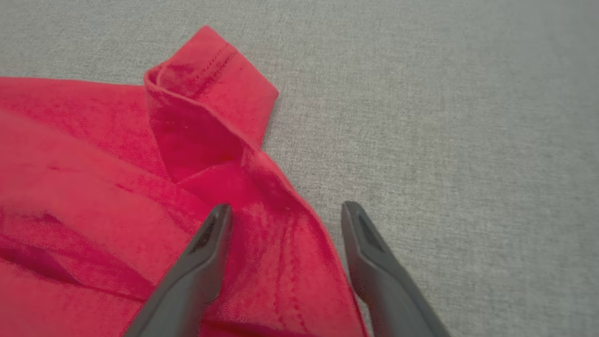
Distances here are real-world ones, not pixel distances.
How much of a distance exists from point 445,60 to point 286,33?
0.296 feet

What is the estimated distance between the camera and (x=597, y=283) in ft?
0.351

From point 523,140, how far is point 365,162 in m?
0.072

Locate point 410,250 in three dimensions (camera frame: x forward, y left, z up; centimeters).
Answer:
(11.5, -4.2, -3.1)

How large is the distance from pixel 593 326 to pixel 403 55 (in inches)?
5.56

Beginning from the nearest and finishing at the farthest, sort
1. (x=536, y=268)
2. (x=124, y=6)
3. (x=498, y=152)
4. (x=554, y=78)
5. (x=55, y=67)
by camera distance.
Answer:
(x=536, y=268)
(x=498, y=152)
(x=554, y=78)
(x=55, y=67)
(x=124, y=6)

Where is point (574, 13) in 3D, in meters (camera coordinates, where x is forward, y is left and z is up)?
(0.188, -0.166, 0.094)

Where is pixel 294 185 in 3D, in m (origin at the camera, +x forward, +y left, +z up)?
(0.129, 0.002, -0.007)

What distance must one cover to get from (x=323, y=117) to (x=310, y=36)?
0.205ft

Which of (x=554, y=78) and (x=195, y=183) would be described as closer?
(x=195, y=183)

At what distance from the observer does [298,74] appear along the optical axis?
164mm

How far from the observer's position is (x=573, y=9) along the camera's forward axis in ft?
0.625

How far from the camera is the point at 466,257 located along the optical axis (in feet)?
0.372

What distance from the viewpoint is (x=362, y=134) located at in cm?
14.2

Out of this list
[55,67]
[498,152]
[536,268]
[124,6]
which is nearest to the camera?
[536,268]

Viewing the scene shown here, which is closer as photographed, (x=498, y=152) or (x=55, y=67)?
(x=498, y=152)

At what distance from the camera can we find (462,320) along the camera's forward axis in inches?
4.08

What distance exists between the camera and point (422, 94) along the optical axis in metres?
0.153

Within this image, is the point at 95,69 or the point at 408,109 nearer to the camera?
the point at 408,109

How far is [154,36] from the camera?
191 millimetres

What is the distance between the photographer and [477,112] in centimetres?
14.7

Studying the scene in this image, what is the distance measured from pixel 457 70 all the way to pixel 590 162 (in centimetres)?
7.1

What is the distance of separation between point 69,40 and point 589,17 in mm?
329
